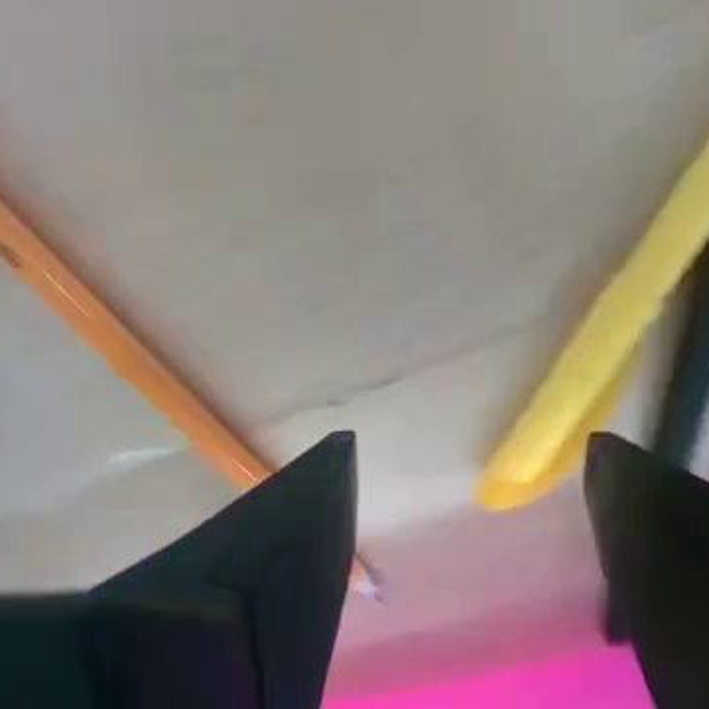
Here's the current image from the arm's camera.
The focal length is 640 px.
Q1. Which thirds line could the yellow pen at (680,217) reach without crossing the centre of the frame: right or left?
A1. right

Q2. Suppose someone pokes the orange pencil at (26,257) so it slides left in the picture; does it go toward the centre or away from the centre of the frame?
A2. away from the centre

Q3. Suppose the image is mirrored top-to-bottom; is the yellow pen at (680,217) then positioned lower in it than the black pen at (702,355)?
A3. yes

Q4. To reach the black pen at (702,355) from the image centre, should the gripper move towards or away from the image's right edge?
A4. towards

Q5. In pixel coordinates with the origin at the top-left and y increasing downward, which has the smaller y value: the yellow pen at (680,217) or the black pen at (702,355)?
A5. the yellow pen

Q6. After mirroring the image left-to-right, is the orange pencil at (26,257) on the right or left side?
A6. right

